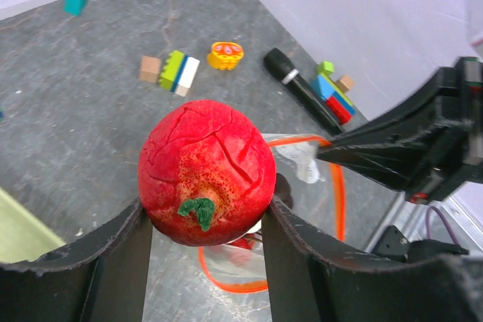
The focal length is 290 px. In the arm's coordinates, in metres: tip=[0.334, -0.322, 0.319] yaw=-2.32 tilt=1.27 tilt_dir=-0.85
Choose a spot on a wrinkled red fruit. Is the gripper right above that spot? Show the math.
Wrinkled red fruit: pixel (206, 162)
Going straight down, the gripper lands at: (208, 197)
Error right in the image ≈ -0.014 m
Error up in the image ≈ 0.001 m
Image right, in the arm's axes = (cos(yaw), sin(yaw)) = (cos(-2.32), sin(-2.32)) = (-0.681, -0.732)
Image up, in the arm's axes = (-sin(yaw), cos(yaw)) = (0.732, -0.681)
Move = error right · image right + error up · image up = -0.014 · (-0.681, -0.732) + 0.001 · (0.732, -0.681) = (0.010, 0.010) m
Target = tip + move = (0.334, -0.322) + (0.010, 0.010) = (0.344, -0.312) m
Distance to move = √(0.010² + 0.010²) = 0.014 m
Lined up (within 0.02 m)? 0.014 < 0.02, so yes
